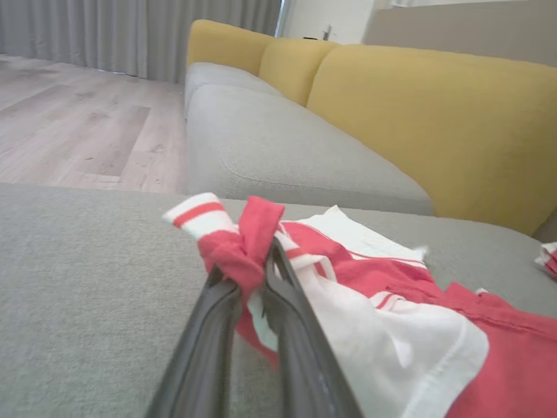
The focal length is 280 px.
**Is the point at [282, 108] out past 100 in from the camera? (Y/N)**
N.

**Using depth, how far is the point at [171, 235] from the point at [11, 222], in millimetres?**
Around 134 mm.

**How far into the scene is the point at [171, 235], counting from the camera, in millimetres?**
Around 251 mm.

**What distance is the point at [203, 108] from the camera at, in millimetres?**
Around 986 mm.

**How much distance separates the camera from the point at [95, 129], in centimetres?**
Around 142.1 cm.

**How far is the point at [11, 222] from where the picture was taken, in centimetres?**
Around 21.3 cm.

